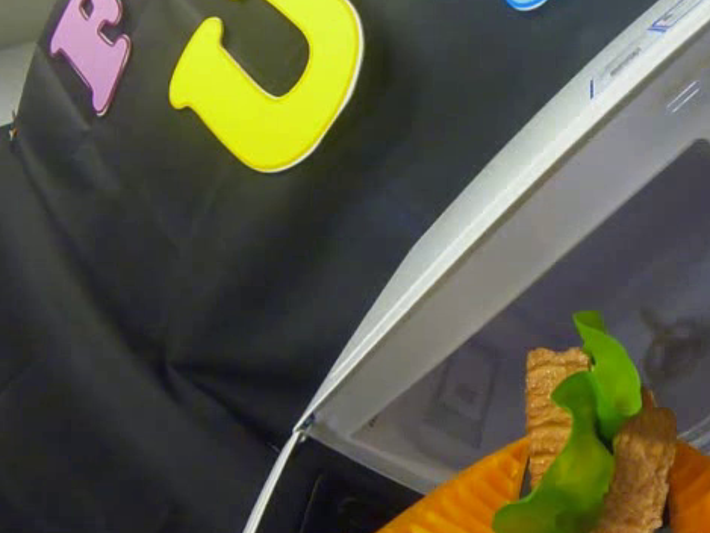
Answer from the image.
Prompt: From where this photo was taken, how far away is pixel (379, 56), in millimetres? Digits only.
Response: 537

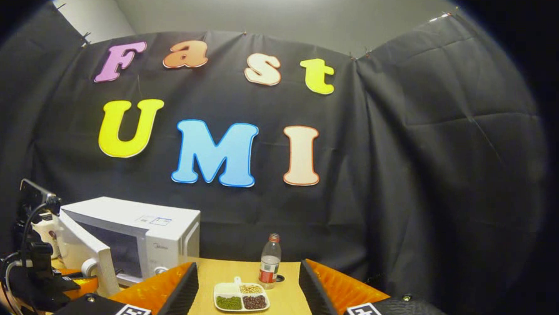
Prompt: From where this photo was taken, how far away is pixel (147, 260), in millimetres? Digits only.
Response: 315

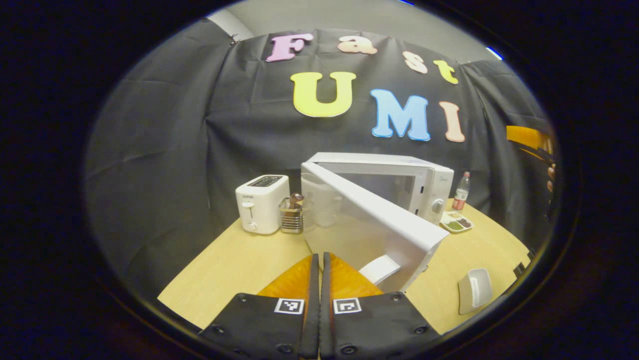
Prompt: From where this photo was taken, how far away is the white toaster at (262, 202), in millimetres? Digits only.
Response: 483

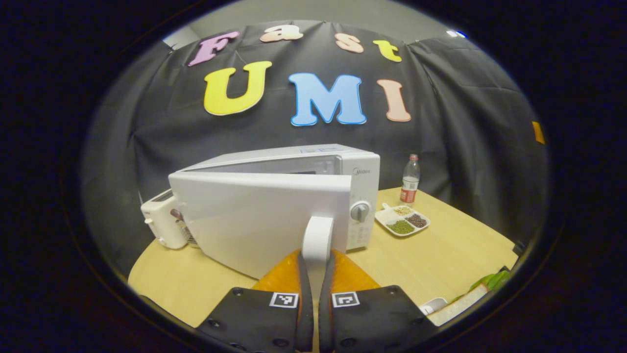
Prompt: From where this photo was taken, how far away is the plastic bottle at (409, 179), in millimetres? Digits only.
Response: 530

